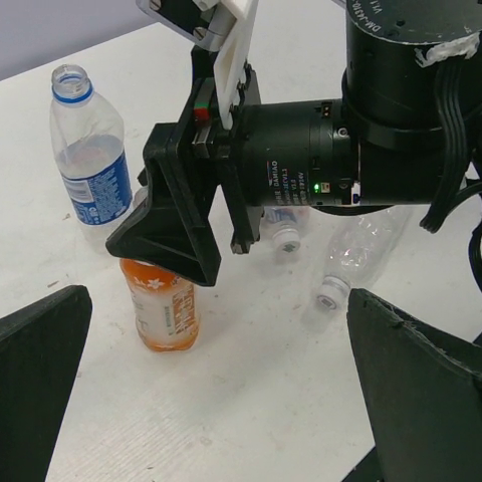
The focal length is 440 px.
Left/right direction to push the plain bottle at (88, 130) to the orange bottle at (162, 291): right.
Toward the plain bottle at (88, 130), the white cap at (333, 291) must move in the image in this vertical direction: up.
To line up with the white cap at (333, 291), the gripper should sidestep right.
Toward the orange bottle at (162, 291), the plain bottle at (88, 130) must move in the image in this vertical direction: down.
